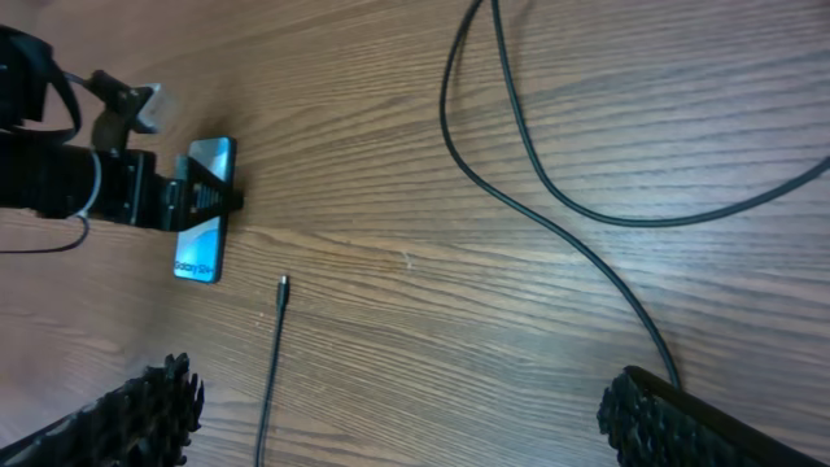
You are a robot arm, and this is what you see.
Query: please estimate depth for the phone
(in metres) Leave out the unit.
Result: 0.450
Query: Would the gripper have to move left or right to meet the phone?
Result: left
